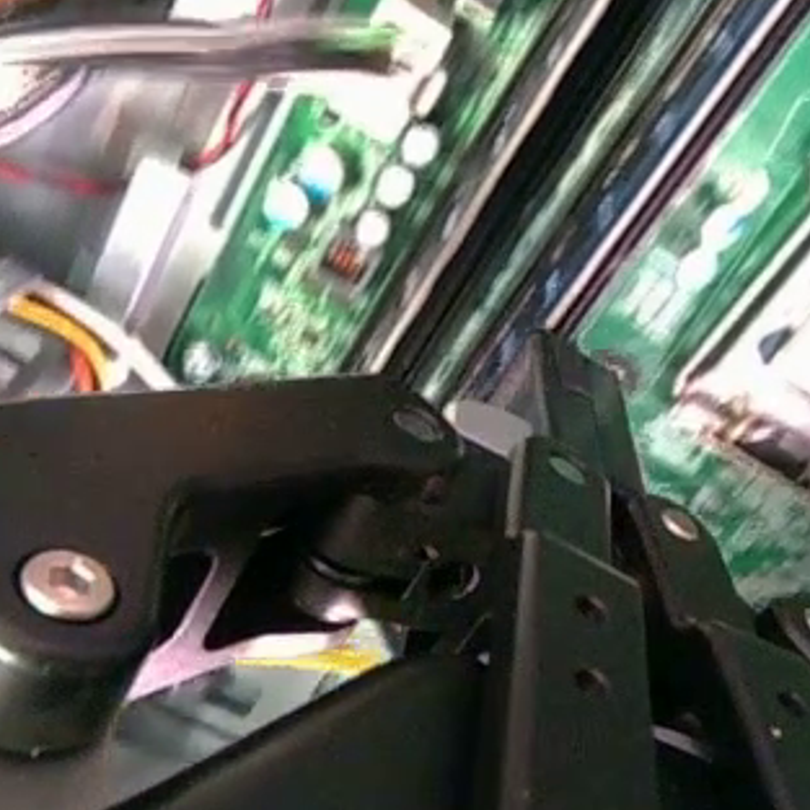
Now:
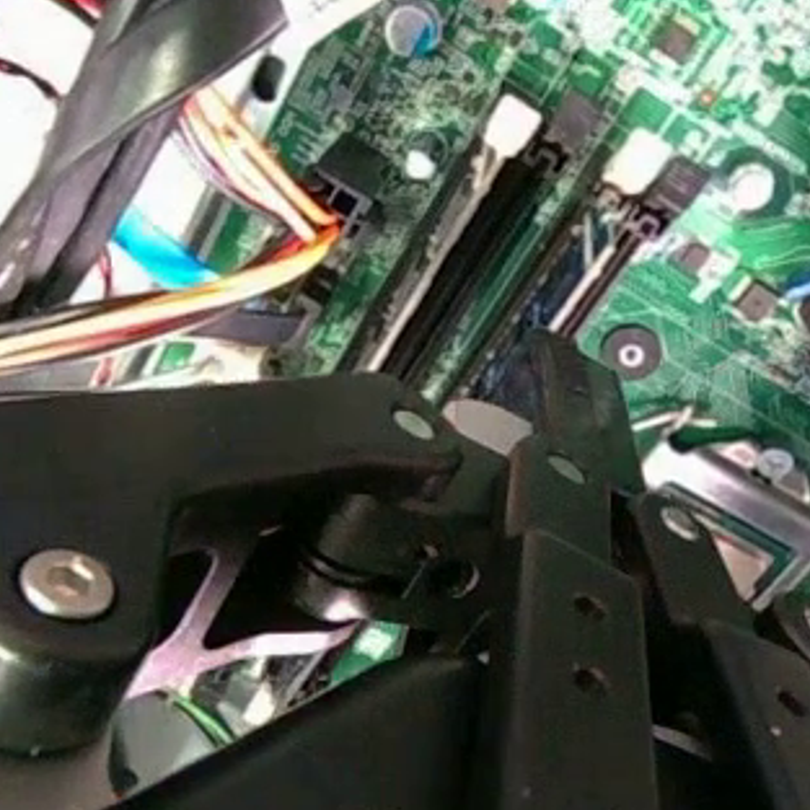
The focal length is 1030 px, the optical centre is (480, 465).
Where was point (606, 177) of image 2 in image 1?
out of view
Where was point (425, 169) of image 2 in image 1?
out of view
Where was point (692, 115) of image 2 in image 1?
out of view
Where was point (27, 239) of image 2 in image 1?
out of view
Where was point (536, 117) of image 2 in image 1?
out of view
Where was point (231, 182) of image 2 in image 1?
out of view
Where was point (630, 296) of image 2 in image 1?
out of view
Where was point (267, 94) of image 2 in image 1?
out of view
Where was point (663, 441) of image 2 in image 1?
out of view
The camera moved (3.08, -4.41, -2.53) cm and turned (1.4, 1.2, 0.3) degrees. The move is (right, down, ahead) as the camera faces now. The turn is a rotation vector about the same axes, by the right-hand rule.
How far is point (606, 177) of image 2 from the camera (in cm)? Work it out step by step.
In image 1: out of view, so can't triangulate
Depth ≈ 17.2 cm
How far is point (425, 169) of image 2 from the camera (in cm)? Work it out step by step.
In image 1: out of view, so can't triangulate
Depth ≈ 17.4 cm
